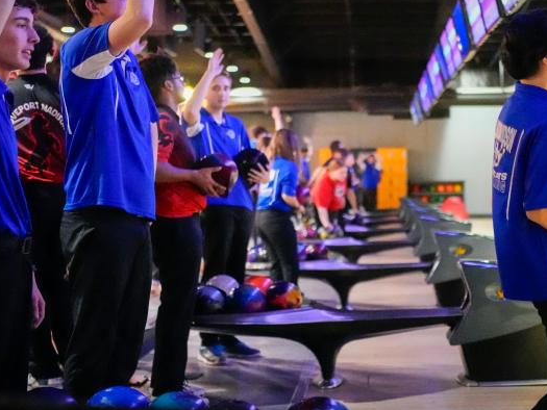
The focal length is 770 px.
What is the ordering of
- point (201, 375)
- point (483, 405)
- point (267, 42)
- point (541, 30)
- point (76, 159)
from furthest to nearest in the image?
1. point (267, 42)
2. point (201, 375)
3. point (483, 405)
4. point (76, 159)
5. point (541, 30)

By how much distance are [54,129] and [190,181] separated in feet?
2.14

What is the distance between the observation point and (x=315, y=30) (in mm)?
15359

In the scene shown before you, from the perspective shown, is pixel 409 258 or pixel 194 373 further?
pixel 409 258

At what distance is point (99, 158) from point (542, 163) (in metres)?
1.41

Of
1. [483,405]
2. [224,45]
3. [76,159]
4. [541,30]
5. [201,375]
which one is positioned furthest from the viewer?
[224,45]

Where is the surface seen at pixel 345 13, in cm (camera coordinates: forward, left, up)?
(1364, -128, 342)

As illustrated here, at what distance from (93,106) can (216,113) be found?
2229 mm

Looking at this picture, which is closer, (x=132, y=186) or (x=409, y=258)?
(x=132, y=186)

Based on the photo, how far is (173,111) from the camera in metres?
3.58

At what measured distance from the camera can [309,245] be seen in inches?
292

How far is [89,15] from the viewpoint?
9.17 ft

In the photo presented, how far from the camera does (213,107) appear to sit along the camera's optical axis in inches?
187

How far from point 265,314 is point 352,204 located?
37.0ft

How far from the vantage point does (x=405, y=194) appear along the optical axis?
2126cm

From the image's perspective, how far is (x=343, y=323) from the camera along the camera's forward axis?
365 cm

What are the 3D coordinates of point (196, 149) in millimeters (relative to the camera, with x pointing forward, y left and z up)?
(4538, 447, 325)

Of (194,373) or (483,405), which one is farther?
(194,373)

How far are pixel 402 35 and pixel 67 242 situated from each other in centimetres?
1376

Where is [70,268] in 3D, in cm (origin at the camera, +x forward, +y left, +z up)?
(262, 67, -21)

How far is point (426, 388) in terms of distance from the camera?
3733 mm

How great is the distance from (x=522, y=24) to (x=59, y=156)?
211 cm

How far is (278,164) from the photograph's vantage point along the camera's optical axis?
5.88 meters
